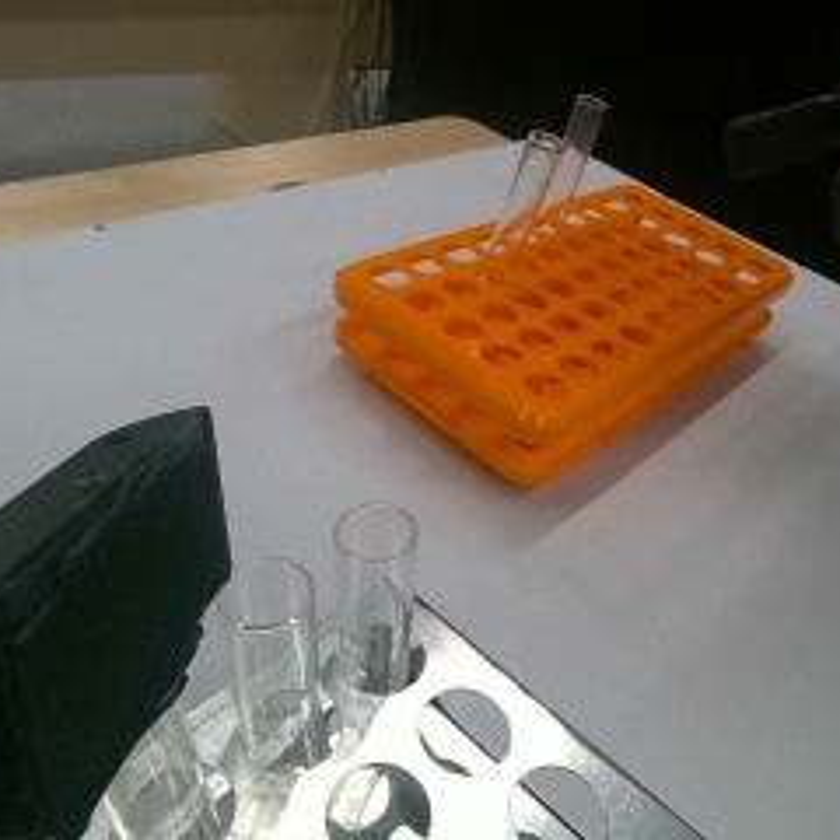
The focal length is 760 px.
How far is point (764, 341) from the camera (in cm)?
46.3
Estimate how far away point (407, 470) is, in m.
0.311
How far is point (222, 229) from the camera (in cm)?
42.3
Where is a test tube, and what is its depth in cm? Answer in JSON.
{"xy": [376, 533], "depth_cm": 14.2}
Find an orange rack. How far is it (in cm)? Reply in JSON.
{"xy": [537, 341], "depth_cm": 32.3}
